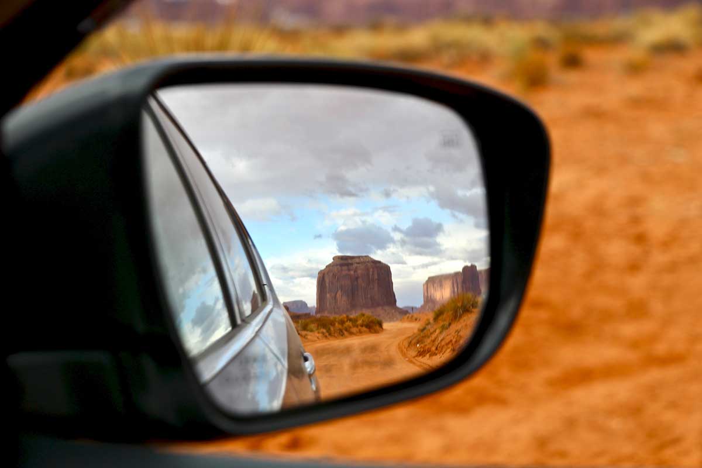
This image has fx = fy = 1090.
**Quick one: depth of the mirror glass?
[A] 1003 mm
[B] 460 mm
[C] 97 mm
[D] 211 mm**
B

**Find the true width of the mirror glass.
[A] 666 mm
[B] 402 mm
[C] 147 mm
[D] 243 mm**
C

